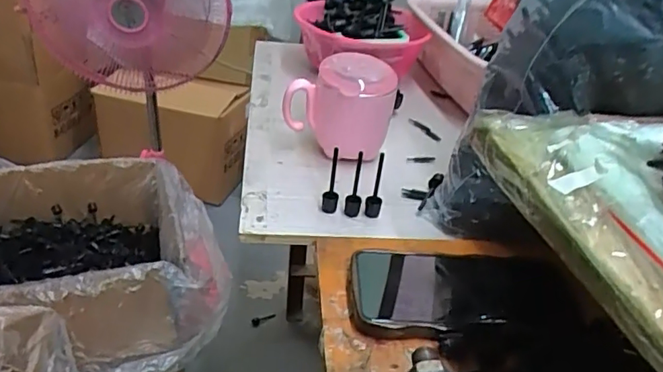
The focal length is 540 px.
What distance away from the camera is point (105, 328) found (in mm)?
771

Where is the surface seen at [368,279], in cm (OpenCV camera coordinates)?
(3.5, 8.8, 51.3)

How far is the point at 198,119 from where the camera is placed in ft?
5.141

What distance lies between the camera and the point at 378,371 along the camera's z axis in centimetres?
34.7

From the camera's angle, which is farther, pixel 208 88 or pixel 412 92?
pixel 208 88

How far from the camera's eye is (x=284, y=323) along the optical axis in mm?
1322

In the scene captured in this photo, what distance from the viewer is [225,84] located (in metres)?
1.639

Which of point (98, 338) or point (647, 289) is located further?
point (98, 338)

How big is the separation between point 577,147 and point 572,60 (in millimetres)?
114

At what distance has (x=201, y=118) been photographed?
1567 millimetres

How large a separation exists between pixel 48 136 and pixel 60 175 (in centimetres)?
82.5

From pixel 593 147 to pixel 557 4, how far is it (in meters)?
0.171

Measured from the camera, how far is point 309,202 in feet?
1.626

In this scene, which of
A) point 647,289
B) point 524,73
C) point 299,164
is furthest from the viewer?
point 299,164

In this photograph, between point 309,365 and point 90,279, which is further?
point 309,365

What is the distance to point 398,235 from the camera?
0.477 m

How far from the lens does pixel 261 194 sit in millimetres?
502

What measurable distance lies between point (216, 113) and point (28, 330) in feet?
3.215

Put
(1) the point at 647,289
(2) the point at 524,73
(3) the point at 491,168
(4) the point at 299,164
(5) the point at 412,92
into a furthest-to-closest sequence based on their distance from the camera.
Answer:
1. (5) the point at 412,92
2. (4) the point at 299,164
3. (2) the point at 524,73
4. (3) the point at 491,168
5. (1) the point at 647,289

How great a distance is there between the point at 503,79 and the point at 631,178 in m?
0.199

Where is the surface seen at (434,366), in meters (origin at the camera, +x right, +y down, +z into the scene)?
(0.050, 0.088, 0.263)

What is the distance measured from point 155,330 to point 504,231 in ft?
1.918

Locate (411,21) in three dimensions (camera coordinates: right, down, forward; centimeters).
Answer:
(11.3, -23.3, 76.5)
